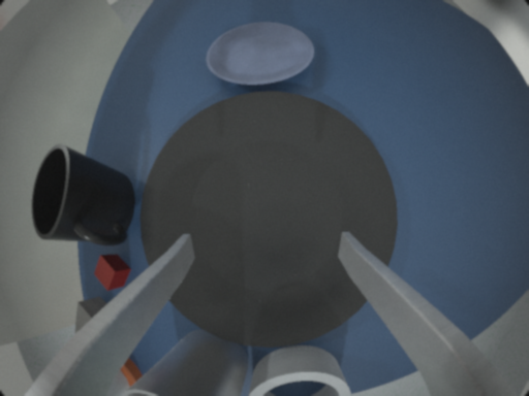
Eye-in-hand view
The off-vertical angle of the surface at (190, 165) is 73 deg.
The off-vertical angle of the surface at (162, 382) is 0 deg.
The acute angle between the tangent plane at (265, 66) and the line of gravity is 90 deg.
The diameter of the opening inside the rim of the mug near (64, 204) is 8.5 centimetres.
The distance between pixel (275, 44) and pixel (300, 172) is 20.0 centimetres.
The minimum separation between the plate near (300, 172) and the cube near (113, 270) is 4.2 centimetres.
